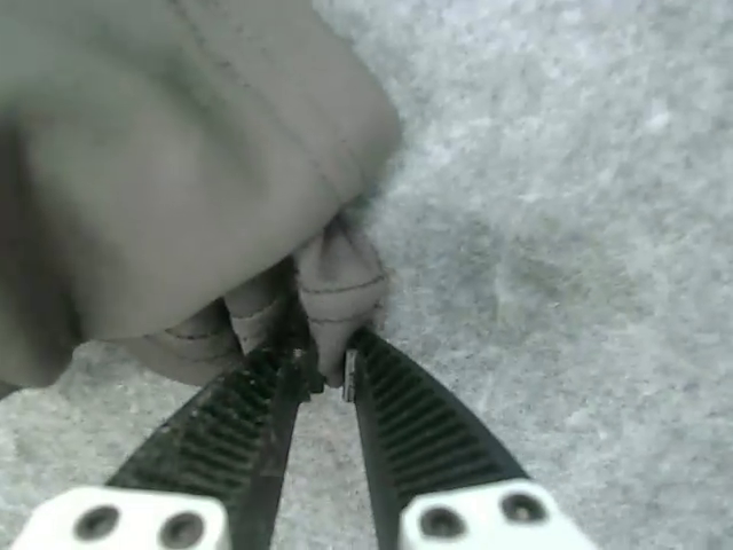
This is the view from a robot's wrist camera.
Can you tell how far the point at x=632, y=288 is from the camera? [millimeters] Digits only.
119
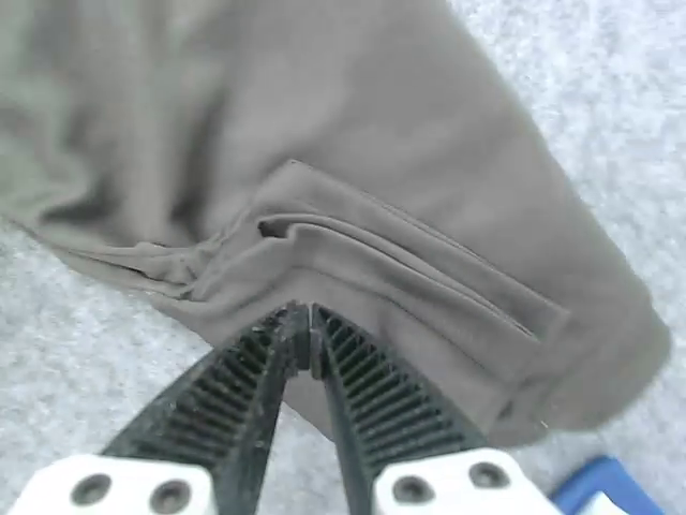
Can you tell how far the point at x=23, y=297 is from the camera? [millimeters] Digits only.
170
